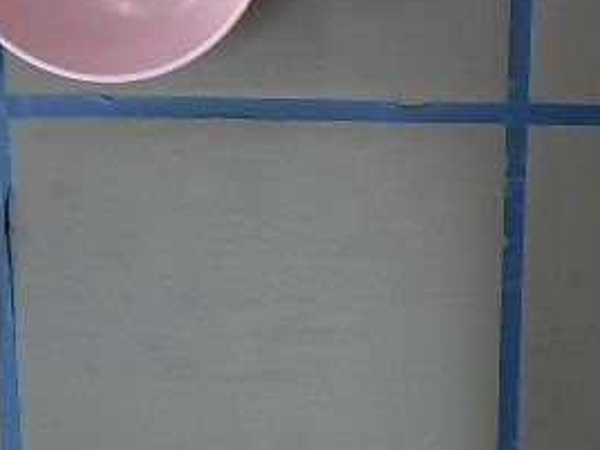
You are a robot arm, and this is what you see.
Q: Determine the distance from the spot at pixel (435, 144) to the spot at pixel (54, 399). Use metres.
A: Straight line: 0.221m.
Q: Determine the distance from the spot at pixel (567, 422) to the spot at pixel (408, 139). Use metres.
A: Straight line: 0.157m.
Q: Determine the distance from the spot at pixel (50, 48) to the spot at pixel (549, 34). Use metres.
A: Straight line: 0.216m.
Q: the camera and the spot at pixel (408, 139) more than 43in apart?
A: nope
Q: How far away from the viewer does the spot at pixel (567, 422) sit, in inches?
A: Estimated at 19.3in.
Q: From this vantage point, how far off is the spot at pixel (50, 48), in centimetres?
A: Roughly 44.8cm.
